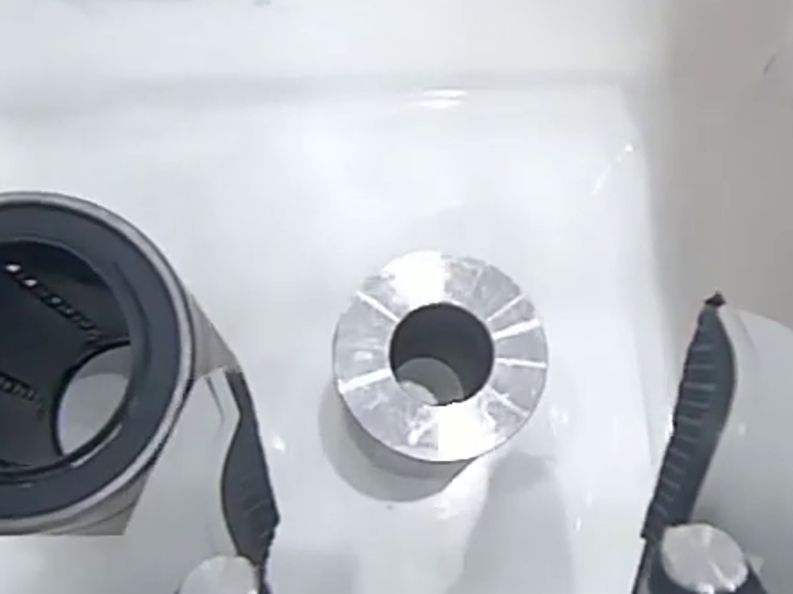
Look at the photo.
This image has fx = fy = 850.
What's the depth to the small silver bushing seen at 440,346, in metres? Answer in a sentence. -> From the viewpoint of this photo, the small silver bushing seen at 440,346 is 0.157 metres away.
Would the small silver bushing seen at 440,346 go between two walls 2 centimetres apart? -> Nope.
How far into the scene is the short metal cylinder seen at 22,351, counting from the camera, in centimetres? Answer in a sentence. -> Along the camera's viewing axis, the short metal cylinder seen at 22,351 is 15.8 centimetres out.
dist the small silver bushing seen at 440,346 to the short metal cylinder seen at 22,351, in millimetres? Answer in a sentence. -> The direct distance between the small silver bushing seen at 440,346 and the short metal cylinder seen at 22,351 works out to 78 millimetres.
